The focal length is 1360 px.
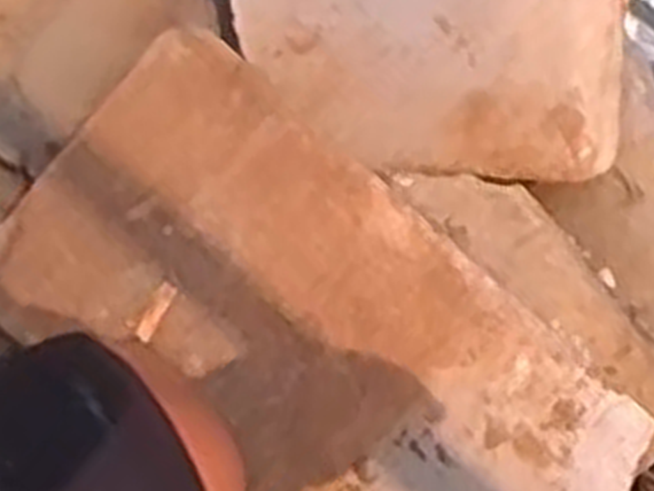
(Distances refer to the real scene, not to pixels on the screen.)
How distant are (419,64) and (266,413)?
0.702 ft

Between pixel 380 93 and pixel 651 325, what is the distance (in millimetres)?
211

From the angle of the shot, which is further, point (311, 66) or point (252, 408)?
point (311, 66)

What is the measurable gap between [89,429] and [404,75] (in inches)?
15.69

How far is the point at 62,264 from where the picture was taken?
0.755m

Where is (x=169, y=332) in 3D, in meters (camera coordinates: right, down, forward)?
(-0.084, 0.047, 0.738)

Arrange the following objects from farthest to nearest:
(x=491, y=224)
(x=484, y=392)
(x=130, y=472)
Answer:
(x=491, y=224) → (x=484, y=392) → (x=130, y=472)

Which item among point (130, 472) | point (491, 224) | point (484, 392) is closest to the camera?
point (130, 472)

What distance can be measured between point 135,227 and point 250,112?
0.293 feet

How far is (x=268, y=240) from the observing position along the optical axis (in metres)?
0.736

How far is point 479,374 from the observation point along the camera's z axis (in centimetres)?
69.6

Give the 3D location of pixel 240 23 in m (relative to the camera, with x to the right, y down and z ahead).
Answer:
(-0.051, -0.130, 0.814)

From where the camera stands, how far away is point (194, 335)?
0.736 meters

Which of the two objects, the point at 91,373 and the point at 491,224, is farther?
the point at 491,224

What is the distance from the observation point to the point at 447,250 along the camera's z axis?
2.340 feet

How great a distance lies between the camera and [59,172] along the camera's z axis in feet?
2.507

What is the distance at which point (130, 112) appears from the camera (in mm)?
765

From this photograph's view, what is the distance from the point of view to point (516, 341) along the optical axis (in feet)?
2.270

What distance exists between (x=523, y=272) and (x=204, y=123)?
195mm

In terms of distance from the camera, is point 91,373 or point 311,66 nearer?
point 91,373

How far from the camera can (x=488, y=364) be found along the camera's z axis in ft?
2.279

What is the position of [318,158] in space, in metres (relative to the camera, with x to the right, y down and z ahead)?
(-0.005, -0.046, 0.735)

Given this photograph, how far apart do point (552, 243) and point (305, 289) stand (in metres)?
0.146
